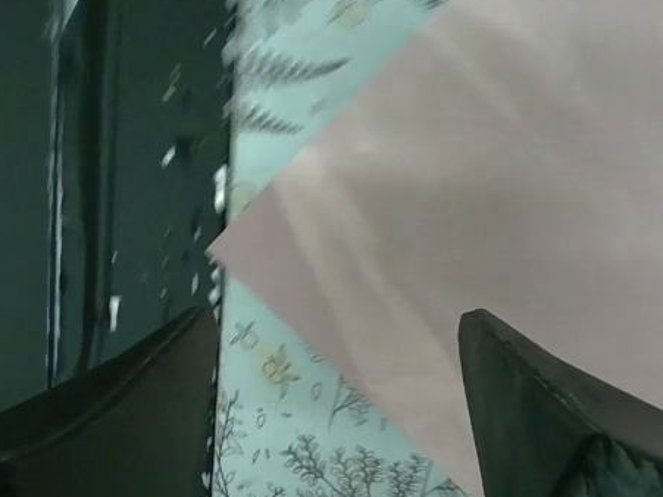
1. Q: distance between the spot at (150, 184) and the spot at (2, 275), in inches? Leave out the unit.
2.5
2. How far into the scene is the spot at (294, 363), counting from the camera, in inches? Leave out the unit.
9.1
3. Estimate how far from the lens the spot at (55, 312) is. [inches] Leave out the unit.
9.1
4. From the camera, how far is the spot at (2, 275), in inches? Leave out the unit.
9.0
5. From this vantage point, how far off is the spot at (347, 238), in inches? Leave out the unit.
8.9
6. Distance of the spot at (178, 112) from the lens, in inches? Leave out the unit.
8.7
